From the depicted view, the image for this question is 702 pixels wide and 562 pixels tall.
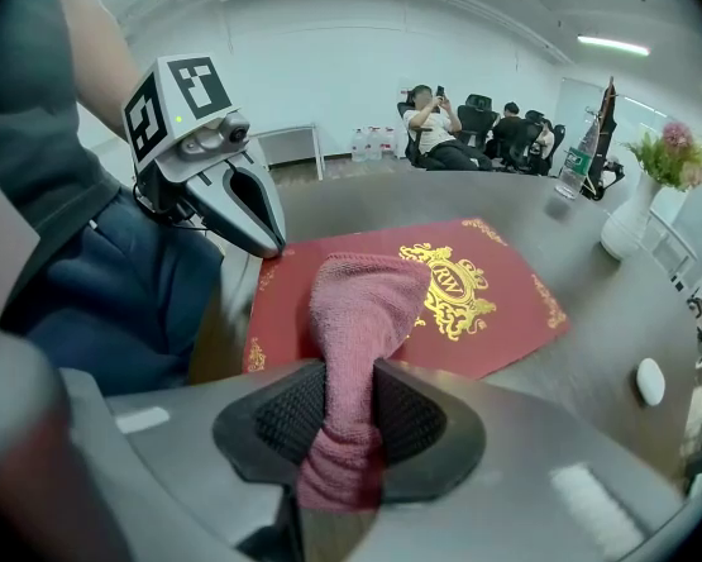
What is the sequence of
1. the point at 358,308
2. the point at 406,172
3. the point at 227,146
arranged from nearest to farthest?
the point at 358,308, the point at 227,146, the point at 406,172

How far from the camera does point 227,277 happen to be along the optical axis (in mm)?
237

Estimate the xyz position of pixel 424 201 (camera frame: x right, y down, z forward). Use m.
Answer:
(0.145, -0.154, 0.342)

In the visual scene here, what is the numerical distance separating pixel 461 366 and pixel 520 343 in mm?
55

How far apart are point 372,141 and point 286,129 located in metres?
1.425

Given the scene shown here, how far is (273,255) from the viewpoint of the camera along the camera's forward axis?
0.593 ft

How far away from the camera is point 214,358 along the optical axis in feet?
0.539

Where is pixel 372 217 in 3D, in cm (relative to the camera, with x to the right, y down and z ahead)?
(3.7, -10.8, 31.1)

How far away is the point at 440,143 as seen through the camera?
4.431ft

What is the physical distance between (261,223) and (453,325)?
18.5cm

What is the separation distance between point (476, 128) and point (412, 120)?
1.288 meters

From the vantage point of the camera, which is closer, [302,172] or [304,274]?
[304,274]

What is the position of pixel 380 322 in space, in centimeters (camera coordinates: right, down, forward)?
(1.7, 2.4, 10.8)

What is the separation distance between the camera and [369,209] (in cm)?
32.9

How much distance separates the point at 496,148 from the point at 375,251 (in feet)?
11.159

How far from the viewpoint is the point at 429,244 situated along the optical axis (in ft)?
0.623

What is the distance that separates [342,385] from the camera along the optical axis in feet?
0.309

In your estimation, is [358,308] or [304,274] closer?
[358,308]

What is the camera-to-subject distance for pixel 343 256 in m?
0.123

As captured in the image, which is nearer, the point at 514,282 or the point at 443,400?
the point at 443,400

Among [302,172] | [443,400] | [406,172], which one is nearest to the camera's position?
[443,400]

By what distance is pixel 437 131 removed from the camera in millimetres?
1315

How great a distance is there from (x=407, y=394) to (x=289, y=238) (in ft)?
0.883
